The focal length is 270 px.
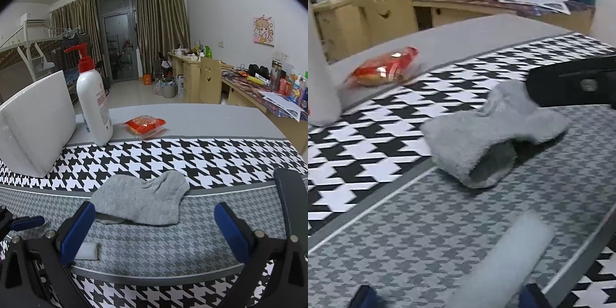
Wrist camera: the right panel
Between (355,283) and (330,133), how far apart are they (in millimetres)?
148

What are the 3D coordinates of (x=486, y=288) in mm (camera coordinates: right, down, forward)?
(11, 58, 107)

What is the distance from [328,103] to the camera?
0.220m

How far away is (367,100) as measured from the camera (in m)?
0.261

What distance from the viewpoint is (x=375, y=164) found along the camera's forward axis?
187 millimetres

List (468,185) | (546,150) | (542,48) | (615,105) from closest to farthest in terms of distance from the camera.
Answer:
(615,105) < (468,185) < (546,150) < (542,48)

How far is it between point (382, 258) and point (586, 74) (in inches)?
5.01

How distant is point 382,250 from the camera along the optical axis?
0.441ft

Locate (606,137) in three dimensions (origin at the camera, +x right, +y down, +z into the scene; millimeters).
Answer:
(120, -19, 206)

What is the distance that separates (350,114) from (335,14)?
5.022 ft

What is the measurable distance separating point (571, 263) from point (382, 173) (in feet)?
0.427

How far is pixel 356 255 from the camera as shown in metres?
0.132

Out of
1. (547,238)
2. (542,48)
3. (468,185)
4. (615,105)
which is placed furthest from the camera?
(542,48)

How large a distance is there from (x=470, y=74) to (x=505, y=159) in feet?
0.496

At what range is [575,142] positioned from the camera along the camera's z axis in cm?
20.1

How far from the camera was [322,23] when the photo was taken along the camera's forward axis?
156.0 centimetres

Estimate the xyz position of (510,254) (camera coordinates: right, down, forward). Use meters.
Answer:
(0.023, 0.046, 0.120)

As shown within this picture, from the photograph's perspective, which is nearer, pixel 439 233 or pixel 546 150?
pixel 439 233

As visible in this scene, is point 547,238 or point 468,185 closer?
point 547,238

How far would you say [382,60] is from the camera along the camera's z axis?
11.06 inches

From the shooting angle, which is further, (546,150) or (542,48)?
(542,48)

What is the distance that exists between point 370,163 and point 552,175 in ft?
0.412

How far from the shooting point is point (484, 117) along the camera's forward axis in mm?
213
